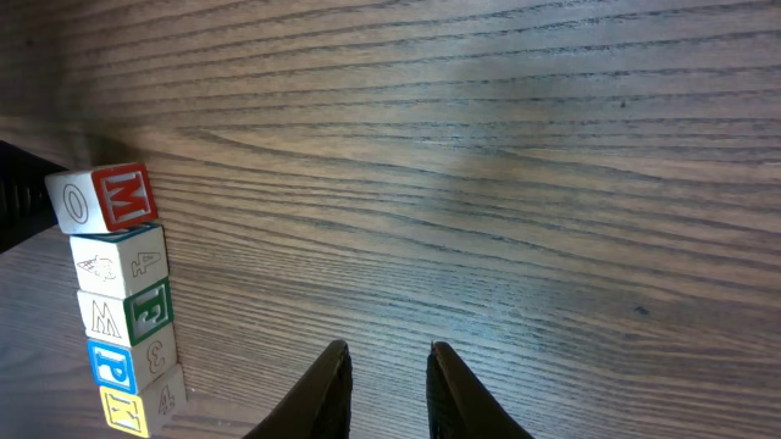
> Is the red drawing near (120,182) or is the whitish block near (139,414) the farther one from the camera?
The whitish block.
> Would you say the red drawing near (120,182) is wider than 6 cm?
No.
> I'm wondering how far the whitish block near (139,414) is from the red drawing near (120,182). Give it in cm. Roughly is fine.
Around 13 cm.
